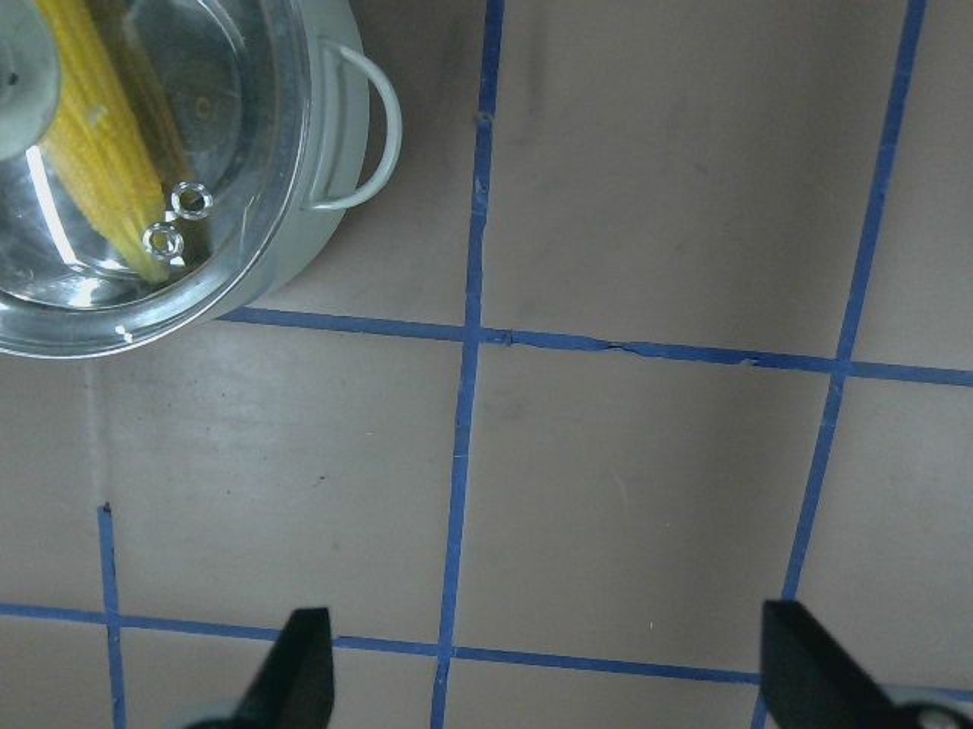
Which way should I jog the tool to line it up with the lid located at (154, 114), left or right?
left
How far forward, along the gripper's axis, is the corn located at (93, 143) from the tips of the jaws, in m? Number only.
0.198
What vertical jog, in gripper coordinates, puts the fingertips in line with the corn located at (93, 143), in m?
up: 0.144
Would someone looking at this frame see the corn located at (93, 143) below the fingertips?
no
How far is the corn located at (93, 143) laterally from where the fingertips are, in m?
left: 0.205
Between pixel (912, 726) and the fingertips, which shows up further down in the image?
pixel (912, 726)
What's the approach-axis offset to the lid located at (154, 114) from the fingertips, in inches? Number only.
9.5
